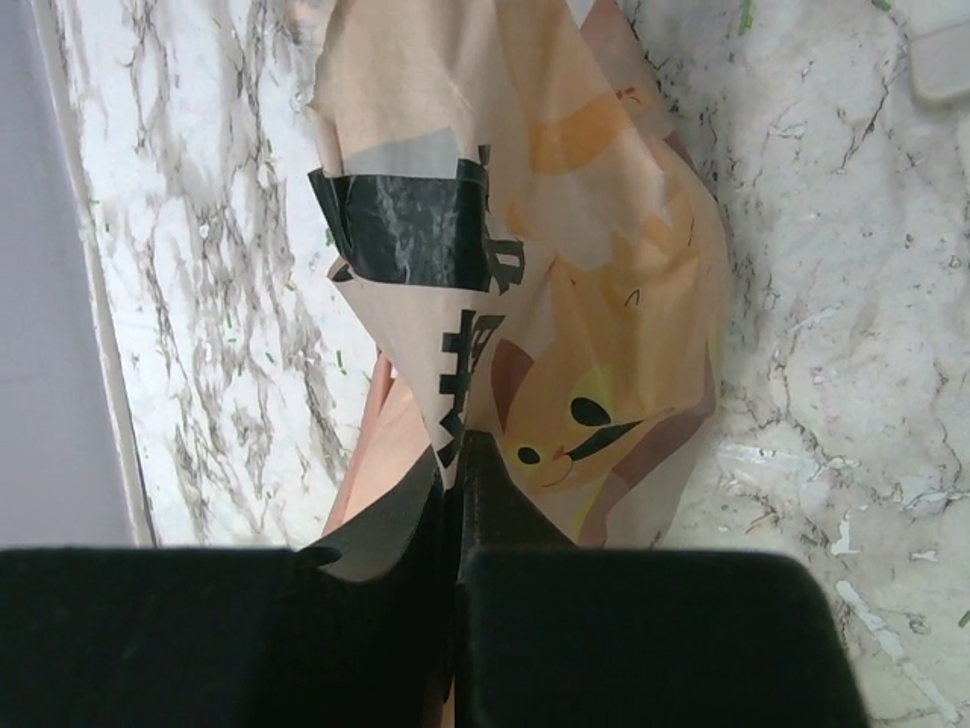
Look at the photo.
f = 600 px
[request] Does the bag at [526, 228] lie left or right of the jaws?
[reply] right
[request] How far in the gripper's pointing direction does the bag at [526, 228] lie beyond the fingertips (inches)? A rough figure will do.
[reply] 1 in
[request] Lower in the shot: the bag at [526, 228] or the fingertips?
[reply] the fingertips
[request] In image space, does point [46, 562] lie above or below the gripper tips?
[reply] below
